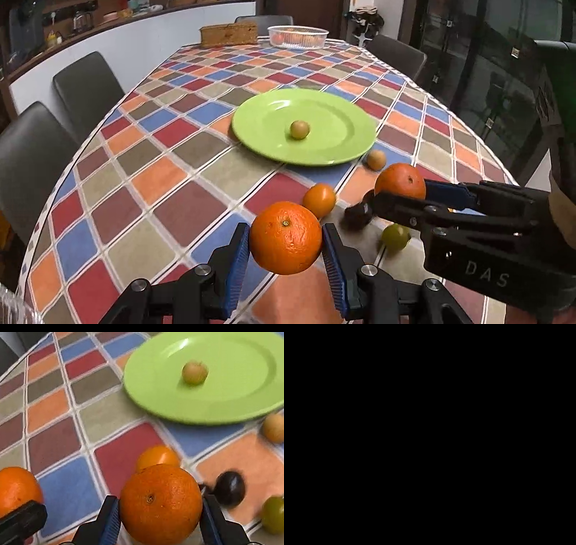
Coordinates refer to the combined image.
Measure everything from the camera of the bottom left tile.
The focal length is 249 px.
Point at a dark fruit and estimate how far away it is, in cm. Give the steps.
Pixel: (230, 489)
Opposite edges: (224, 506), (236, 471)
Apparent size = √((236 - 224)² + (506 - 471)²) = 37 px
True size ≈ 2.6 cm
Depth = focal length × true size / apparent size = 249 × 2.6 / 37 = 17.5 cm
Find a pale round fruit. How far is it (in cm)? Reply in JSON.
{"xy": [277, 428], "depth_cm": 19.1}
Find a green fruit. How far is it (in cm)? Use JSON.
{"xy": [280, 515], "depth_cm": 14.2}
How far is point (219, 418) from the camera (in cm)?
21.0
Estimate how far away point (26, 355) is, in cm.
48.1
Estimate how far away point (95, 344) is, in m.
0.417
